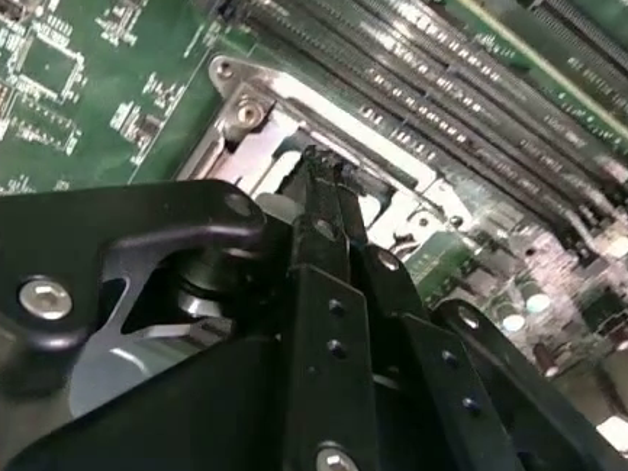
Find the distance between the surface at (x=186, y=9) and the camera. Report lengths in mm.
Maybe 162 mm.
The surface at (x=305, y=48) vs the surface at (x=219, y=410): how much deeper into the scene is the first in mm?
It's 95 mm deeper.
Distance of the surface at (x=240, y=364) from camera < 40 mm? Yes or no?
no
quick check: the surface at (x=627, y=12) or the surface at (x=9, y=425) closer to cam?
That would be the surface at (x=9, y=425).
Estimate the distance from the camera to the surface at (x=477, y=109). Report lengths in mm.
180 mm or so.
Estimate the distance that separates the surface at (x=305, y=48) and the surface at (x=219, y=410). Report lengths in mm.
Around 122 mm, point to point.
